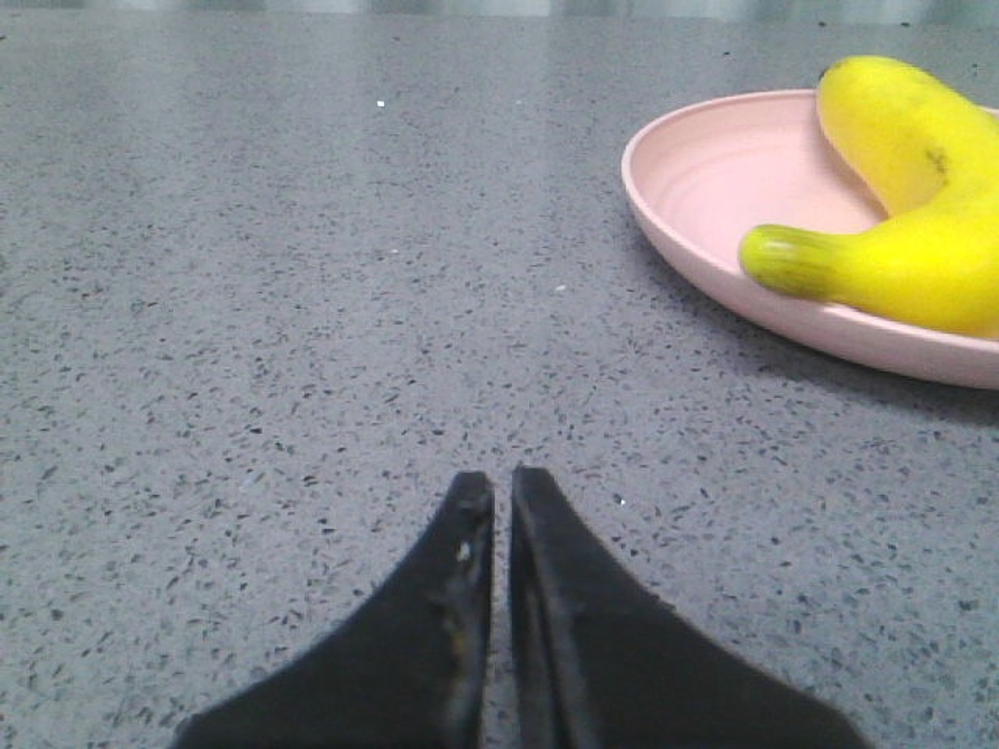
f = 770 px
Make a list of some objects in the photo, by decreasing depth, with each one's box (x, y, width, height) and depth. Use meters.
pink plate: [621, 91, 378, 299], 0.312 m
yellow banana: [740, 56, 259, 281], 0.251 m

